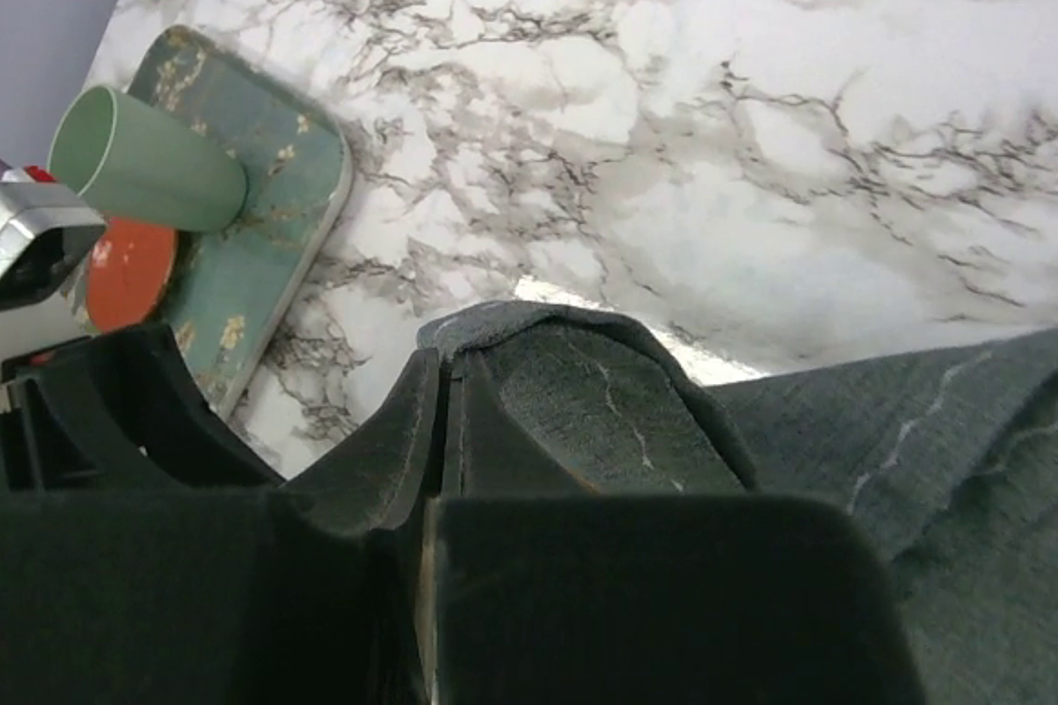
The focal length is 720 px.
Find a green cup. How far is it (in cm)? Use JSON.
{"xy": [133, 159], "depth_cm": 42.1}
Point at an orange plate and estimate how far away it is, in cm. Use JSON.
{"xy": [133, 257], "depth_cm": 53.3}
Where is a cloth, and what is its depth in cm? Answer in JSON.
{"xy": [931, 445], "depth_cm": 22.7}
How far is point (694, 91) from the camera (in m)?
0.328
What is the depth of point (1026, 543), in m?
0.222
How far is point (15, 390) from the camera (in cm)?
23.5
